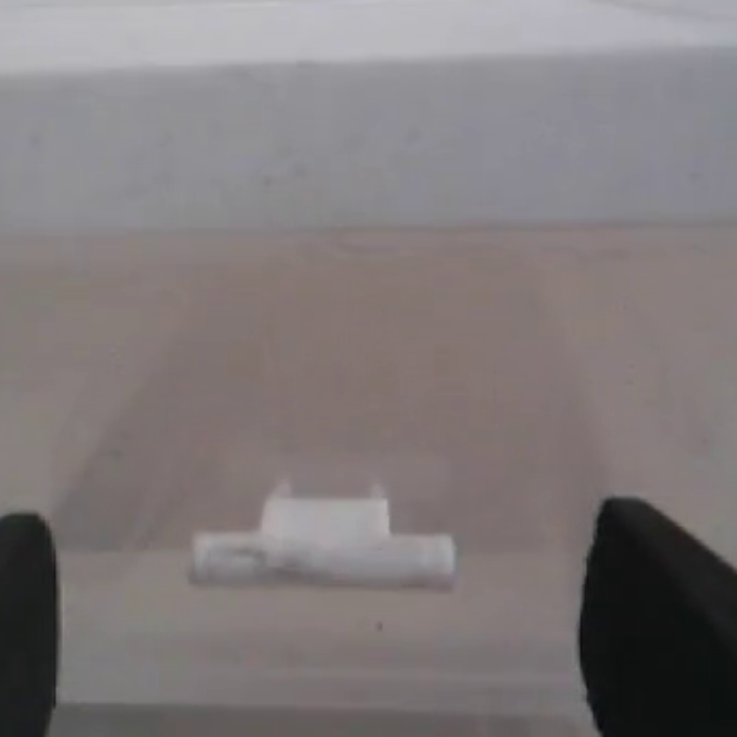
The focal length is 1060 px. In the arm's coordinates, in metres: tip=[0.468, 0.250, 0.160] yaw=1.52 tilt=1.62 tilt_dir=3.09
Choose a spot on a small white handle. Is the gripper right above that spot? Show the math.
Small white handle: at (323, 555)
Spot straight below the gripper: (323, 581)
Gap right in the image ≈ 0.000 m
Gap up in the image ≈ 0.001 m
Image right, in the arm's axes = (cos(yaw), sin(yaw)) = (cos(1.52), sin(1.52)) = (0.051, 0.999)
Image up, in the arm's axes = (-sin(yaw), cos(yaw)) = (-0.999, 0.051)
Move = gap right × image right + gap up × image up = 0.000 × (0.051, 0.999) + 0.001 × (-0.999, 0.051) = (-0.001, 0.000) m
Target = tip + move = (0.468, 0.250) + (-0.001, 0.000) = (0.467, 0.250) m
Length of the move = √((-0.001)² + 0.000²) = 0.001 m
Lined up (within 0.02 m)? 0.001 < 0.02, so yes
